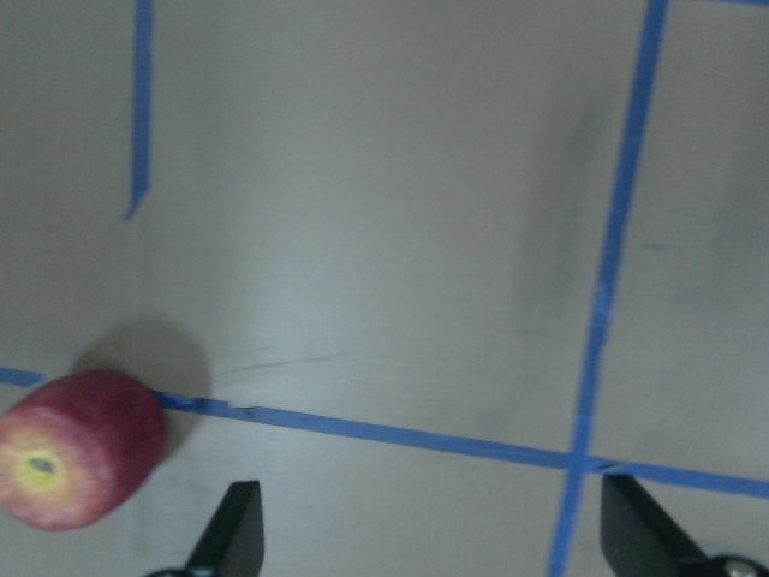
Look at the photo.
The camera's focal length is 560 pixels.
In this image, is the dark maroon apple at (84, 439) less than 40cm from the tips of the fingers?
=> Yes.
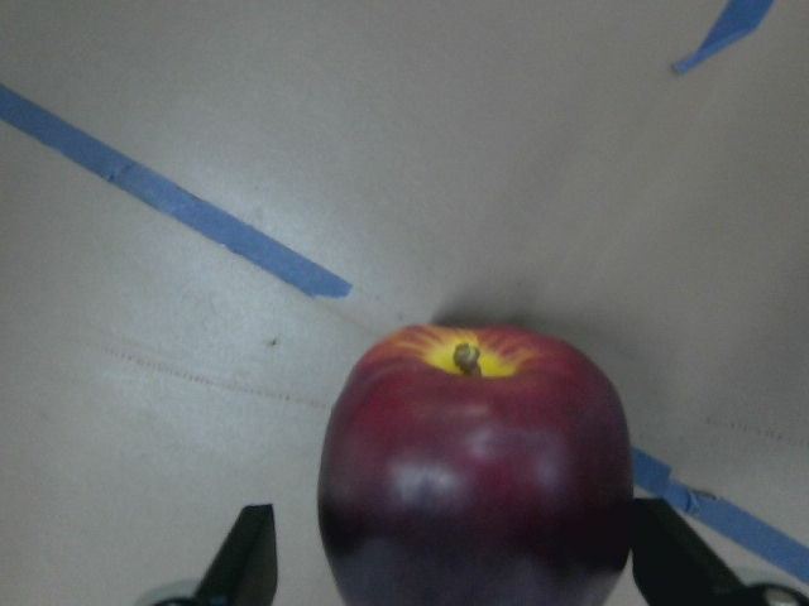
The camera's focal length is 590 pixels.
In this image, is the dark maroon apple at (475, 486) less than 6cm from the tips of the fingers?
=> Yes.
